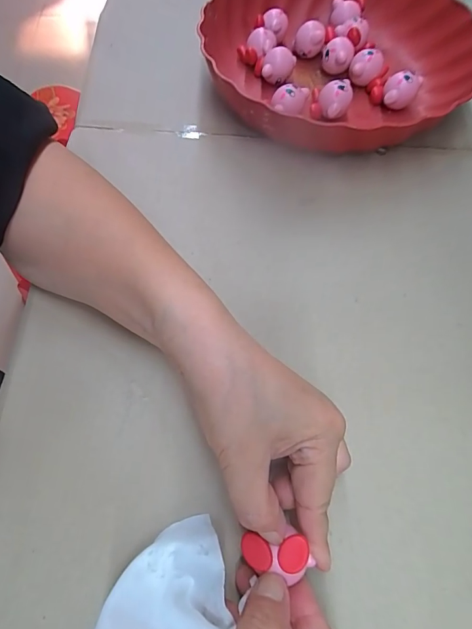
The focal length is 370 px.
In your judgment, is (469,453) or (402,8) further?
(402,8)

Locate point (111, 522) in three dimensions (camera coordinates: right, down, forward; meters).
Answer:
(-0.072, 0.120, 0.202)

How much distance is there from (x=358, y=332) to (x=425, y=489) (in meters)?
0.10

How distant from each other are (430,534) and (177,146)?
347 millimetres

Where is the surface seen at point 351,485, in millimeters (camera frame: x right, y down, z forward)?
(67, 103, 230)

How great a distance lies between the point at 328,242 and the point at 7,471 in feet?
0.90

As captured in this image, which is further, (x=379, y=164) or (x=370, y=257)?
(x=379, y=164)

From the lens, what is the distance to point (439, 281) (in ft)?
1.00

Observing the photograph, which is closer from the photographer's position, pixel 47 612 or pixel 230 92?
pixel 47 612

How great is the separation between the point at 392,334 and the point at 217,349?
158mm

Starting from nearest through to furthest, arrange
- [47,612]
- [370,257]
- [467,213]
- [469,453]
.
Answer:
[47,612] < [469,453] < [370,257] < [467,213]

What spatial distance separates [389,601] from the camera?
0.677ft

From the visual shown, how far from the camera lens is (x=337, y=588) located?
8.12 inches

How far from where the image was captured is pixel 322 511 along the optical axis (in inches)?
7.23

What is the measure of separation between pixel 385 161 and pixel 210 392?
0.29 metres

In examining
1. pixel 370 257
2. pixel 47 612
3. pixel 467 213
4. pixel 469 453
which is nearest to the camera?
pixel 47 612

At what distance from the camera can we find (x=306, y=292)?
0.28 metres

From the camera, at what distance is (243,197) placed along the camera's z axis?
0.32 metres

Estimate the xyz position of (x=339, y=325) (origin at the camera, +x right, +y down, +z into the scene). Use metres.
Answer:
(0.071, 0.009, 0.276)

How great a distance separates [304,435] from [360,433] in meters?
0.09

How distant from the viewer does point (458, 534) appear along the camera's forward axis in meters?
0.23

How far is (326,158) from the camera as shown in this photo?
347mm

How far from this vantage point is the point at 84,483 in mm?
209
